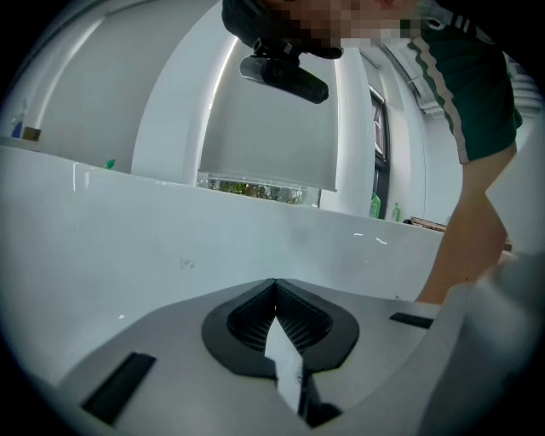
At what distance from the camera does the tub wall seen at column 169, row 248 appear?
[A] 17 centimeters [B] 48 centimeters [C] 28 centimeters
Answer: C
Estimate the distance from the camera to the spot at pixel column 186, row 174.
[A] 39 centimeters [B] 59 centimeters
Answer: A
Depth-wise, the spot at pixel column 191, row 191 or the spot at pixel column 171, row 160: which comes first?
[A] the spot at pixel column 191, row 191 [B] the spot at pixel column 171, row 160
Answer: A
